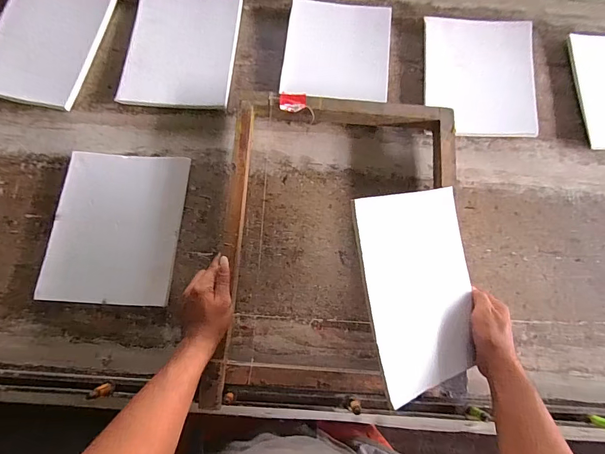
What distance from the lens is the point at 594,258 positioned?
65.2 centimetres

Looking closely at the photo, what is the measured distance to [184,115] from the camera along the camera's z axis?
0.704 meters

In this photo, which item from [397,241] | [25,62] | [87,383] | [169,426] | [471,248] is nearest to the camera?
[169,426]

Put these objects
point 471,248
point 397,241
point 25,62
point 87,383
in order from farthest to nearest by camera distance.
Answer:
point 25,62 > point 471,248 > point 87,383 > point 397,241

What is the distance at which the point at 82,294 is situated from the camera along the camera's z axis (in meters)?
0.608

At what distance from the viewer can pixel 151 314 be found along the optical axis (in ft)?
2.004

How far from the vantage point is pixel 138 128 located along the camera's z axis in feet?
2.278

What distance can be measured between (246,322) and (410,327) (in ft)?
0.892

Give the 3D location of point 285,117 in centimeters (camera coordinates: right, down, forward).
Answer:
(-3.2, -20.4, 67.1)

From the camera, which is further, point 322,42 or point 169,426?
point 322,42

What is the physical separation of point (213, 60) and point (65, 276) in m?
0.488

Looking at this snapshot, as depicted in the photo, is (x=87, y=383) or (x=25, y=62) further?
(x=25, y=62)

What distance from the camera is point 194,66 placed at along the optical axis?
721 mm

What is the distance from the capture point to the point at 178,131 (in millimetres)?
697

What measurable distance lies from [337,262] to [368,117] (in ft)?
0.903

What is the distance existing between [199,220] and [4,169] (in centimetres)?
36.3

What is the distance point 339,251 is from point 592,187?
50.1 centimetres

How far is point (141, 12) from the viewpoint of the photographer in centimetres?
73.0

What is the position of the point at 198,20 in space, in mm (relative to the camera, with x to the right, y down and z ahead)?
(-214, -423, 740)

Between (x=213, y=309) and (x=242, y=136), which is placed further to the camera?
(x=242, y=136)

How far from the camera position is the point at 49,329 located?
0.599 metres

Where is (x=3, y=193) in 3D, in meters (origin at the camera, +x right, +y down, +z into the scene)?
(-0.533, -0.060, 0.644)

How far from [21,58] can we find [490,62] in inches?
37.24
